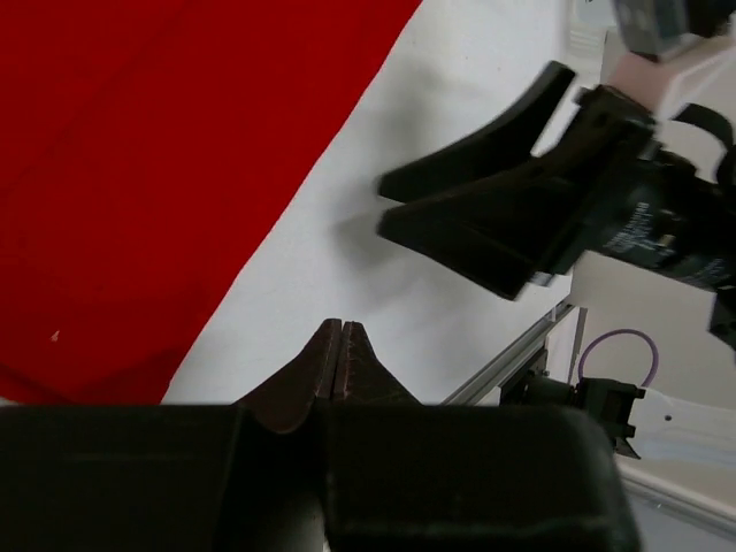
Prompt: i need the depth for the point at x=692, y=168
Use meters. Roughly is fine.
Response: It's 0.23m away.

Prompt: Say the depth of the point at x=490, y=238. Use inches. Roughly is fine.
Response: It's 9in away.

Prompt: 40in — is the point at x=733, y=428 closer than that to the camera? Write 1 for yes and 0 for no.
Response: 1

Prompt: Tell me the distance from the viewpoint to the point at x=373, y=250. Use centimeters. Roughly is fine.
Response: Depth: 28cm.

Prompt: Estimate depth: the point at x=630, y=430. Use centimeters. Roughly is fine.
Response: About 48cm.

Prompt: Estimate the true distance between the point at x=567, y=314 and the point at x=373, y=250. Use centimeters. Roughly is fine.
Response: About 59cm, straight-line.

